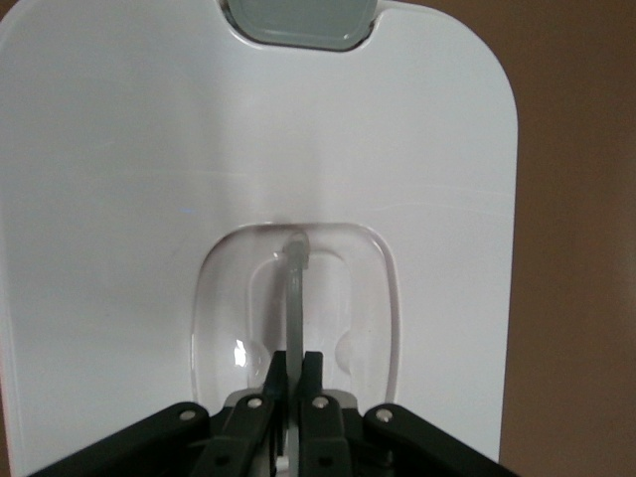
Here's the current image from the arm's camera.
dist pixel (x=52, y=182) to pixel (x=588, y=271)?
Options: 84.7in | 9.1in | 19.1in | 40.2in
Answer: 19.1in
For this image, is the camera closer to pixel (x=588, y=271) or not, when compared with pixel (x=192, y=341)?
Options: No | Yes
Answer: No
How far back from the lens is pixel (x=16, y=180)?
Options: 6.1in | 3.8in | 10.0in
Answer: 6.1in
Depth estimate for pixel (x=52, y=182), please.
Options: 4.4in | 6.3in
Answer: 6.3in
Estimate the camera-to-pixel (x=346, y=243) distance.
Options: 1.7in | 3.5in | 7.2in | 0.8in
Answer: 7.2in
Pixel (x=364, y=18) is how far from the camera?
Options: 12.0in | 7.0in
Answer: 7.0in
